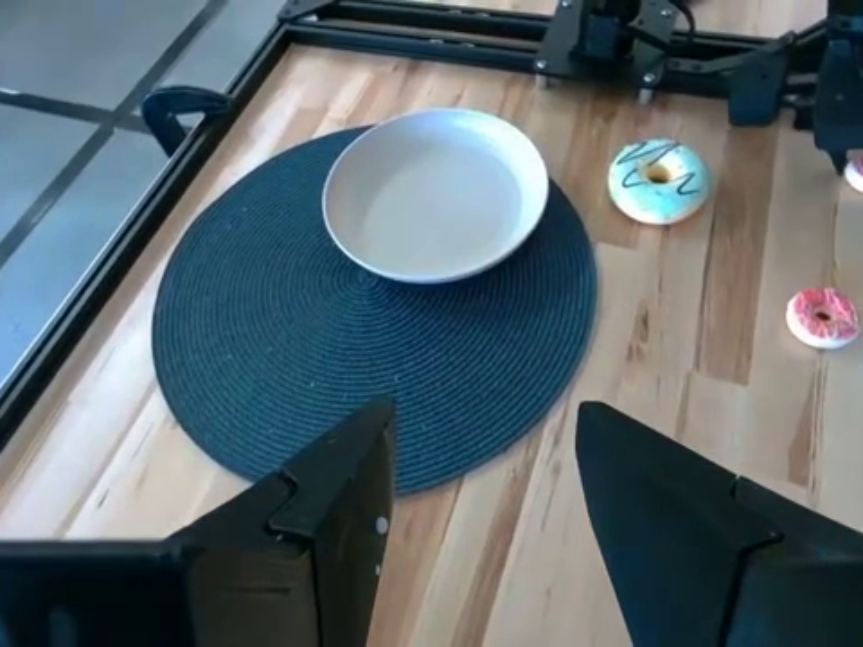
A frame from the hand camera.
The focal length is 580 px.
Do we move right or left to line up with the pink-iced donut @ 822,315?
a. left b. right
b.
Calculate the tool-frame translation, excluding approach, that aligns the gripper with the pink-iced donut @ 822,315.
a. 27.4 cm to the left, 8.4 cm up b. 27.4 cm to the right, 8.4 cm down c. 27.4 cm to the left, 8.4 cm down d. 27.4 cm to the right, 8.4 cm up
b.
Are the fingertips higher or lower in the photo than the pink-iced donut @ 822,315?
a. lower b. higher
a.
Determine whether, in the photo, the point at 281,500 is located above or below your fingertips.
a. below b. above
a.
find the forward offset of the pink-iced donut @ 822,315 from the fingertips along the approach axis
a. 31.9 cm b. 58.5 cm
a.
